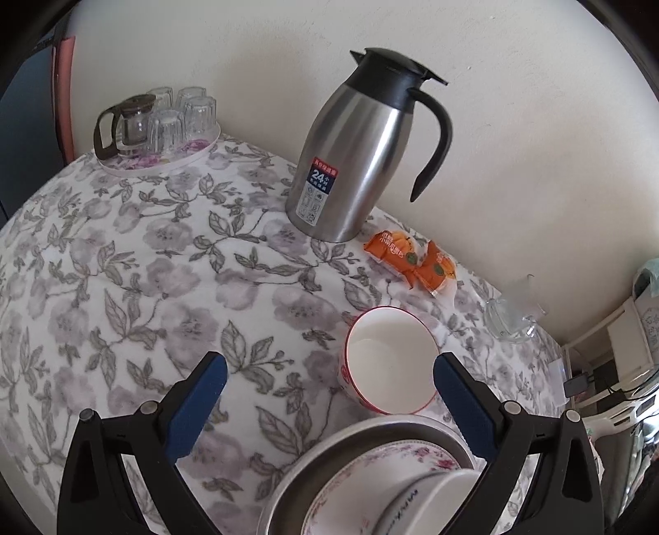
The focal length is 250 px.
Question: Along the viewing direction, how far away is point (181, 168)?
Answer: Close to 14.0 inches.

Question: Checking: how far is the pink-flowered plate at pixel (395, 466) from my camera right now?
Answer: Looks like 7.5 inches.

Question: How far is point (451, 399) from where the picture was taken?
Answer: Approximately 3.5 inches.

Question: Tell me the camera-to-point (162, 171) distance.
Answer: The camera is 13.2 inches from point (162, 171).

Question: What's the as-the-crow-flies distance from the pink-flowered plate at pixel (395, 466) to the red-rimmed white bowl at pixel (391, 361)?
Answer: roughly 5.1 inches

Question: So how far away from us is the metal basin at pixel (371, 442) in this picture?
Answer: It's roughly 7.2 inches from the lens.

